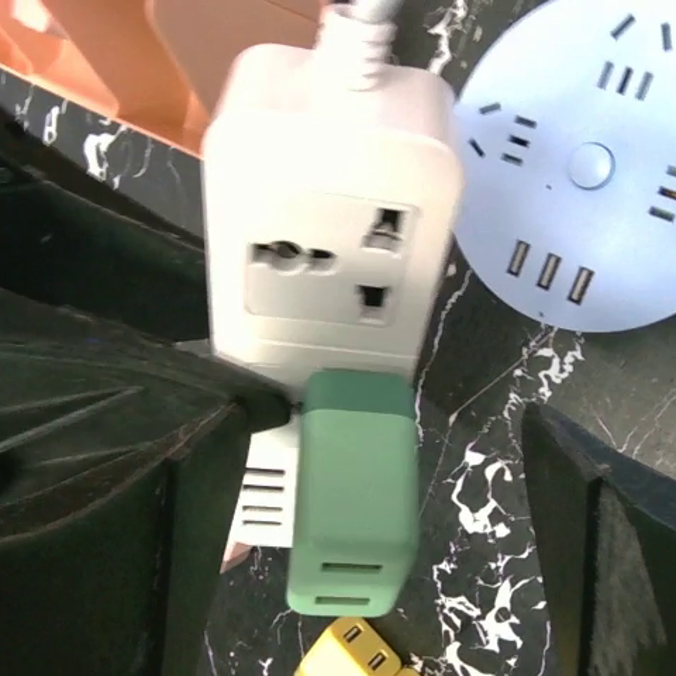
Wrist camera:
Turning the photo upside down by spinning it 180 degrees, on which side would the round pale blue power hub appear, right or left?

left

Looking from the camera, where would a wedge on the round pale blue power hub stop it from drifting sideways into the white power strip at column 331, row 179, left or right?

left

Relative to the yellow plug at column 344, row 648, does the round pale blue power hub belong to the background or the foreground of the shot?

the foreground

